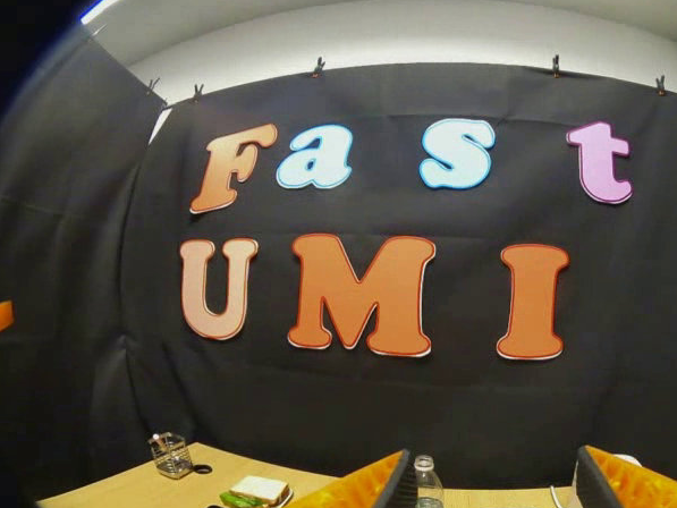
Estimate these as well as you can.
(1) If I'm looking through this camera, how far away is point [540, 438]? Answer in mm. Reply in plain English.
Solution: The estimated depth of point [540, 438] from the camera is 606 mm.
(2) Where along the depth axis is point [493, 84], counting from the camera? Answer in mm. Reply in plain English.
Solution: Point [493, 84] appears at a camera distance of 870 mm.
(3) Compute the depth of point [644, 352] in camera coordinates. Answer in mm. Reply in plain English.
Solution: In camera coordinates, point [644, 352] has a depth of 558 mm.
